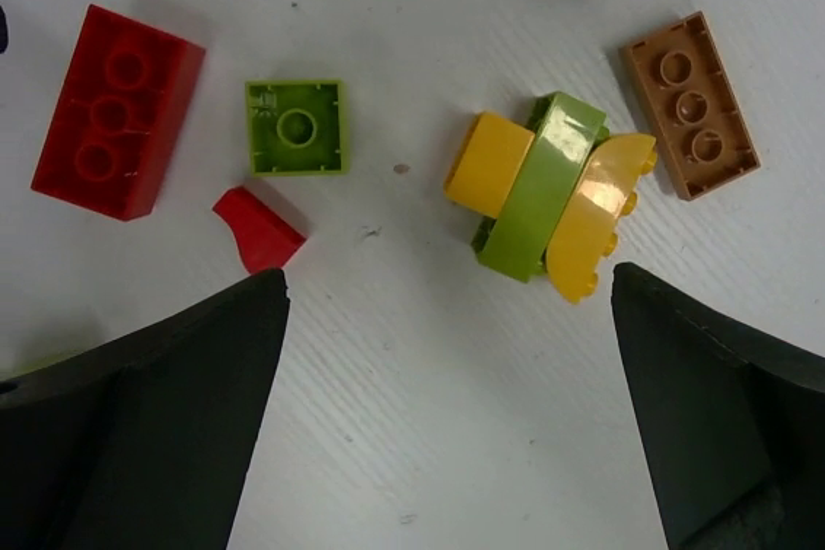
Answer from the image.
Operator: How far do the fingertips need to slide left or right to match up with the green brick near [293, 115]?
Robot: left 0.054 metres
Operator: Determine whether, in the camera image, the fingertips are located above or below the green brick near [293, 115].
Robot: below
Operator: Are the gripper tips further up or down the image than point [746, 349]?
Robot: up
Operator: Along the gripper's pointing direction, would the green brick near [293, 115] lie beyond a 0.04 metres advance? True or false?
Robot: true
